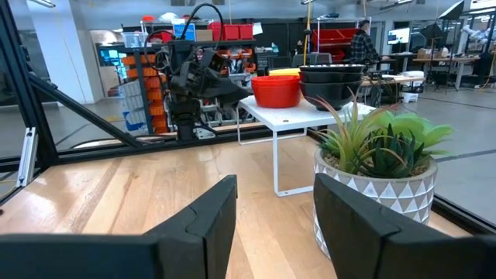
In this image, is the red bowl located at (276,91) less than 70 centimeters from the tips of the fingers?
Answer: Yes.
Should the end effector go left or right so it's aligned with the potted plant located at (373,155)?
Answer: Right.
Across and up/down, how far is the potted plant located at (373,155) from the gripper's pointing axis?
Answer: 117 millimeters right, 49 millimeters down.
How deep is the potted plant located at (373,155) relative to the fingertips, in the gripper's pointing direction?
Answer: Approx. 142 millimeters.
